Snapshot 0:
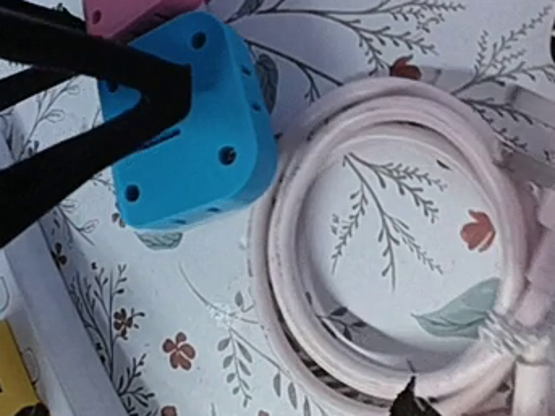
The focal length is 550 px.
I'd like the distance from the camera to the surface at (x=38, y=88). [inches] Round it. approximately 8 inches
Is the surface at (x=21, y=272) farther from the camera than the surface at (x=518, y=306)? yes
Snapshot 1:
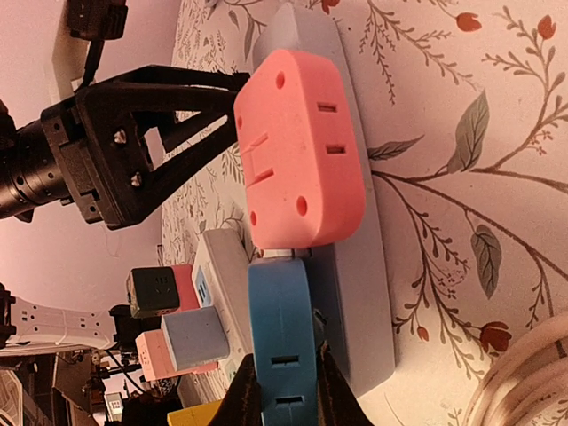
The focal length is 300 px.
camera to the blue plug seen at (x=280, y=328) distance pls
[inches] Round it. approximately 3 inches
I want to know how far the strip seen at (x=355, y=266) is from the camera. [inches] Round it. approximately 4 inches
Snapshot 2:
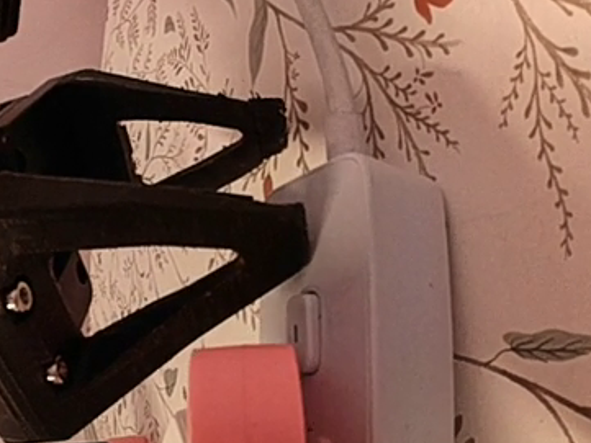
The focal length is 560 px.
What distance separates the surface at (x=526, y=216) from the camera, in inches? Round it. approximately 4 inches
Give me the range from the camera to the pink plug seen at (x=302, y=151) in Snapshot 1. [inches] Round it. approximately 3 inches
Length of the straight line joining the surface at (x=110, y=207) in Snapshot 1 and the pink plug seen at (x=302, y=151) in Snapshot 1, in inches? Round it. approximately 4 inches
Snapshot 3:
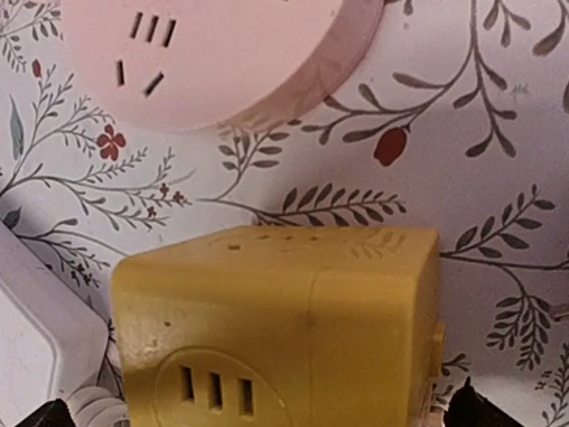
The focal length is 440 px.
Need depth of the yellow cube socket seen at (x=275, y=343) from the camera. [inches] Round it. approximately 3 inches
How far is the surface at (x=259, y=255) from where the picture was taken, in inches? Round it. approximately 3 inches
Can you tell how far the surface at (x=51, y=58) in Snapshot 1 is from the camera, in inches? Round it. approximately 4 inches
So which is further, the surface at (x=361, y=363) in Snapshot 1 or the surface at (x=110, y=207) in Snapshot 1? the surface at (x=110, y=207) in Snapshot 1
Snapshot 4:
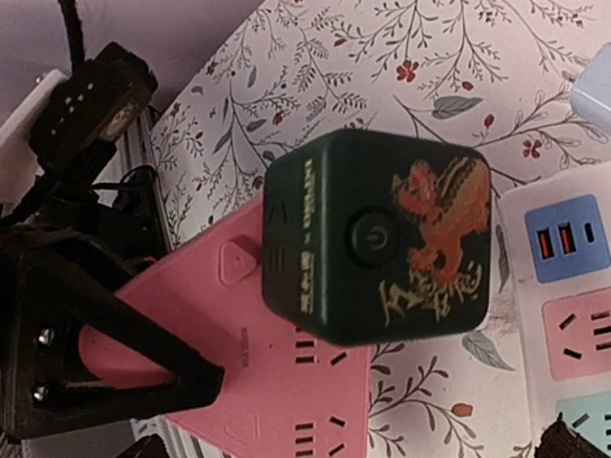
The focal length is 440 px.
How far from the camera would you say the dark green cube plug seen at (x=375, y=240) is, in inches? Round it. approximately 4 inches
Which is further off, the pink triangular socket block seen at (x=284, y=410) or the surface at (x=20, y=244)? the pink triangular socket block seen at (x=284, y=410)
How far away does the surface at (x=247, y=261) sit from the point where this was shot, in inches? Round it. approximately 6 inches
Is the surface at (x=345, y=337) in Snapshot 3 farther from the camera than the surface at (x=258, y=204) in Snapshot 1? no
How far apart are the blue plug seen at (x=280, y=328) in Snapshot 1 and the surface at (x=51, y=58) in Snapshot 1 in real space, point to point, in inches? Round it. approximately 7 inches
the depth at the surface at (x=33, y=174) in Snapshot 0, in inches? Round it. approximately 5 inches
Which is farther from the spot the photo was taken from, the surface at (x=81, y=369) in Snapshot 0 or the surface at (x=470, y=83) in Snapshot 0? the surface at (x=81, y=369) in Snapshot 0
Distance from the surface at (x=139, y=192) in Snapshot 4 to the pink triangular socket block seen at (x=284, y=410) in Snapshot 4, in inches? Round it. approximately 14 inches
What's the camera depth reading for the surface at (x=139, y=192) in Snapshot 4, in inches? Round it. approximately 18 inches
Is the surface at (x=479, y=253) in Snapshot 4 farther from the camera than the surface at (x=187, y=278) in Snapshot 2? no
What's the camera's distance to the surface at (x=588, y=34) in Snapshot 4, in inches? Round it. approximately 8 inches
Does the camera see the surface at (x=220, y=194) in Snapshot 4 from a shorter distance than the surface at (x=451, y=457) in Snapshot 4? no
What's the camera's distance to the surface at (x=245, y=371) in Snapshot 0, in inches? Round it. approximately 8 inches
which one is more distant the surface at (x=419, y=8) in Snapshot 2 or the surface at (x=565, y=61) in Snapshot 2 the surface at (x=419, y=8) in Snapshot 2
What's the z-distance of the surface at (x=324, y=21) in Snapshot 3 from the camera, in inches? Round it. approximately 4 inches
